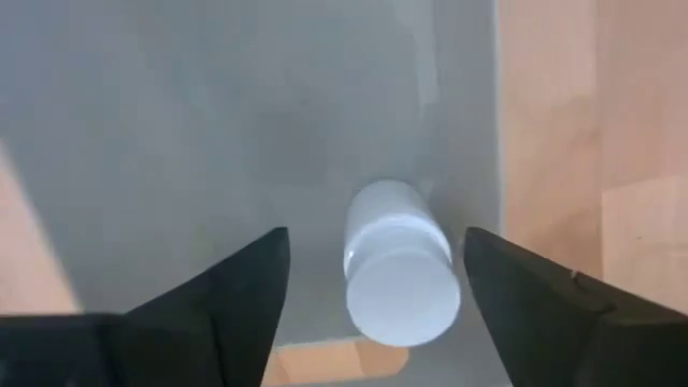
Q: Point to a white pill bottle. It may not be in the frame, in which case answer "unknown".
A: (400, 267)
